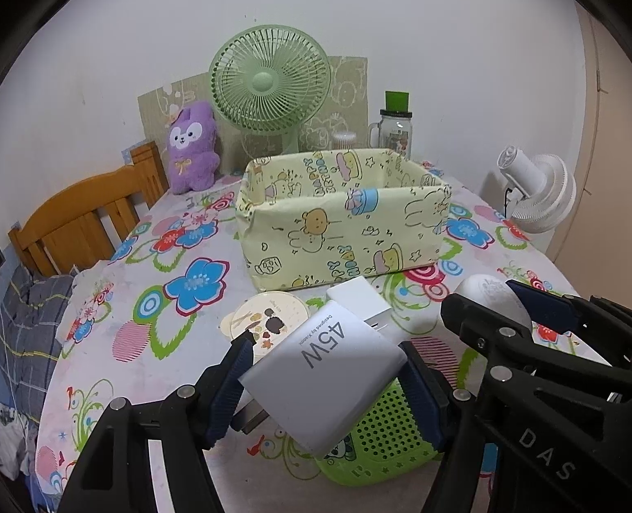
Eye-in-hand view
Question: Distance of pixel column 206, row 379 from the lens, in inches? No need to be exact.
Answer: Around 3in

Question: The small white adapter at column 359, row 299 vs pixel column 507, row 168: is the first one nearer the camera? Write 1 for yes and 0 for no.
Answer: 1

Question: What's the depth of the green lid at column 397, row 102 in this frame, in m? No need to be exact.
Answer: Around 0.44m

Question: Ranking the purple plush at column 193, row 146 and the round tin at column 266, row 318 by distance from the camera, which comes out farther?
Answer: The purple plush

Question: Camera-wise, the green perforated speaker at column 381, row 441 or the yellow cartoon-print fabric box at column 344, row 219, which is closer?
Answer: The green perforated speaker

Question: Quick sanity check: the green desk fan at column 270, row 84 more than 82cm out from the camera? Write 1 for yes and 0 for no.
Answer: 0

